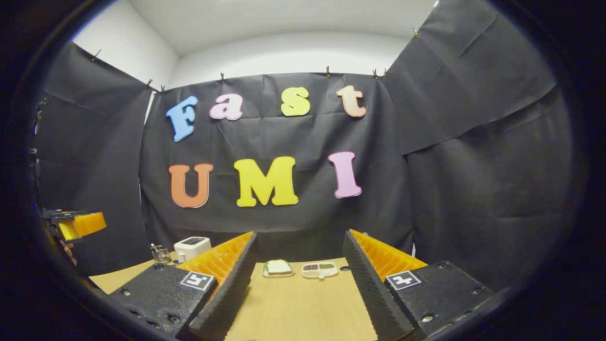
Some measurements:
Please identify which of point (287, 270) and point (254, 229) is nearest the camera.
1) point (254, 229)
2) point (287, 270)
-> 2) point (287, 270)
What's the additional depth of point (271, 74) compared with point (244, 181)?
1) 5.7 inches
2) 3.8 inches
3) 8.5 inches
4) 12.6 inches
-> 3) 8.5 inches
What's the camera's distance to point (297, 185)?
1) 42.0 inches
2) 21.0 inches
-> 1) 42.0 inches
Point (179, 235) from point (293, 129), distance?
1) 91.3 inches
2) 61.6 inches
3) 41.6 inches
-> 3) 41.6 inches
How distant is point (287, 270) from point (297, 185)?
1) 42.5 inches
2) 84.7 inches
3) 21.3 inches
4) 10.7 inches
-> 3) 21.3 inches
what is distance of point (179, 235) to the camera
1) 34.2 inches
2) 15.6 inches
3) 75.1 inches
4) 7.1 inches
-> 1) 34.2 inches
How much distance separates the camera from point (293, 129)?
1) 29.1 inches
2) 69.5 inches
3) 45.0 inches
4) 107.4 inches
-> 3) 45.0 inches
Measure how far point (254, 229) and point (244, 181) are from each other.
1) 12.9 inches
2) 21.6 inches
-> 1) 12.9 inches
